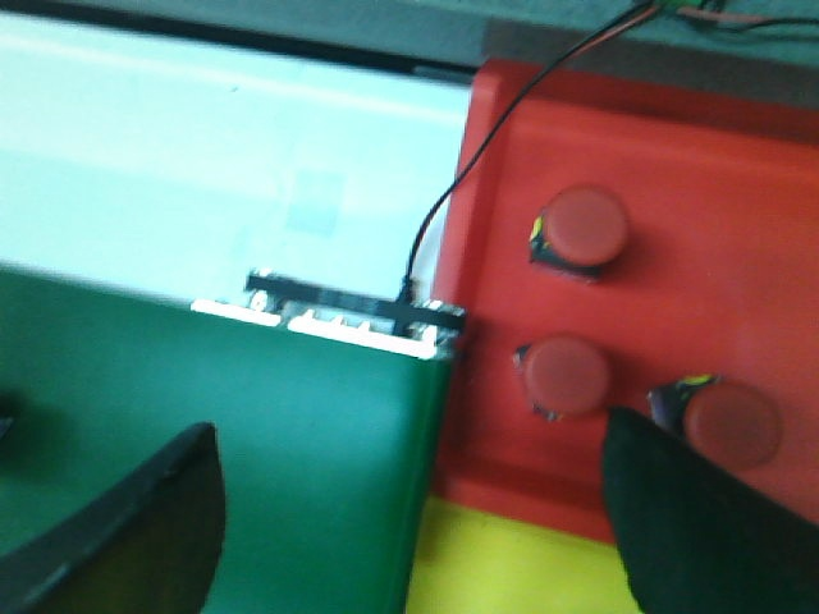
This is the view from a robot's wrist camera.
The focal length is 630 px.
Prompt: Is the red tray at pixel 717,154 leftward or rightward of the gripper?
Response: right

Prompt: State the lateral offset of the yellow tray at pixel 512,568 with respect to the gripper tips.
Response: right: 5.2 cm

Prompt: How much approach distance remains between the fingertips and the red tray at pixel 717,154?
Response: about 25.9 cm

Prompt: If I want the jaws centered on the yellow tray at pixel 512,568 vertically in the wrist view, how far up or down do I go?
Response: down: 18.3 cm

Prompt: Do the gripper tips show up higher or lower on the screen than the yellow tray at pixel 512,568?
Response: higher

